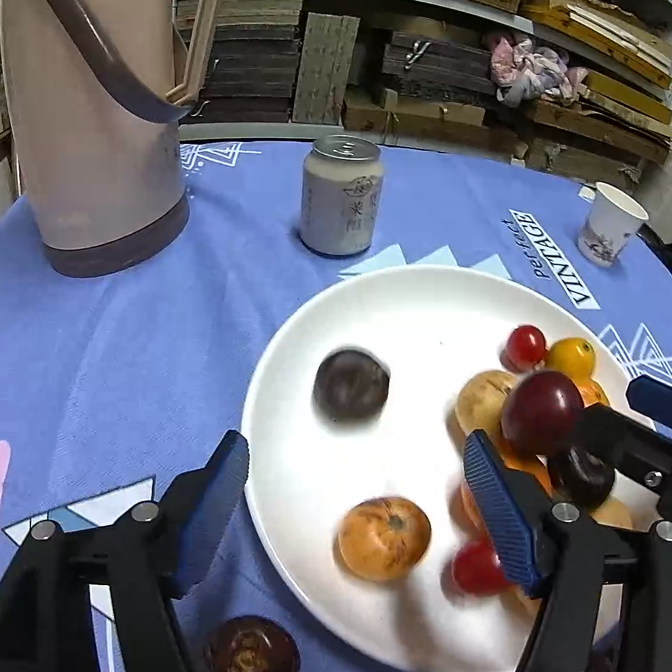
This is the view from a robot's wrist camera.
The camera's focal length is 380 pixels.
> Given the blue cloth at <50, 392> and the paper cup at <615, 216>, return the one closer to the camera.
blue cloth
> Give your best guess for how wide the can at <343, 168> is. I need it in m. Number only.
0.061
> How far apart, point to point, are the white plate at <440, 325> and the can at <343, 168>? I need it in m. Number only.
0.135
> depth from camera for the white plate at <440, 325>
I need it in m. Number only.
0.264
> Looking at this photo, what's the depth of the can at <343, 168>? I need it in m. Number only.
0.262
